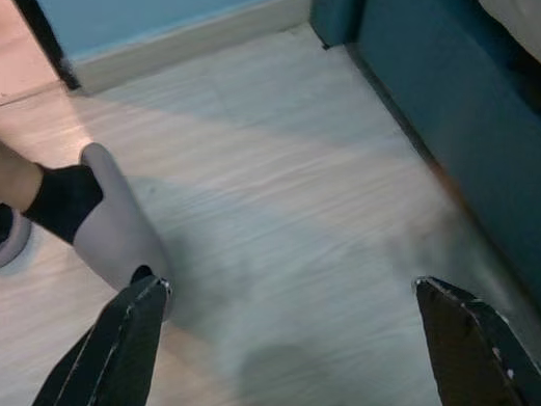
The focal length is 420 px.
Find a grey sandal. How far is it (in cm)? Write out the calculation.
Pixel: (117, 241)
Edges: (73, 244), (139, 207)
Span in pixels = √((139 - 73)² + (244 - 207)²) = 76 px
Physical span ≈ 9.2 cm
Distance = focal length · physical span / span in pixels = 420 · 9.2 / 76 = 50.8 cm
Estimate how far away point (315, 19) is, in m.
0.759
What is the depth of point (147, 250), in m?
0.508
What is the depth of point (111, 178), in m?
0.559
